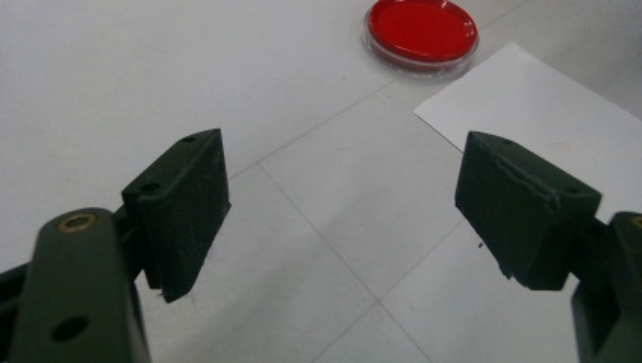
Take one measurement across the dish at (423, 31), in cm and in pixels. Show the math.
Physical size: about 7.6 cm
Edges: (368, 35), (477, 35)
Apparent size = 477 - 368 = 109 px
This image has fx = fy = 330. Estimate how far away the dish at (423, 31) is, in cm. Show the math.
Distance from the camera = focal length * physical size / apparent size = 330 * 7.6 / 109 = 23.0 cm
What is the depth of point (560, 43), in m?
0.249
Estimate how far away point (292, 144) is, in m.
0.186
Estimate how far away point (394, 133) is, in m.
0.194
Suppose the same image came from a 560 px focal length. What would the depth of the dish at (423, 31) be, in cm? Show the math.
Distance from the camera = focal length * physical size / apparent size = 560 * 7.6 / 109 = 39.0 cm
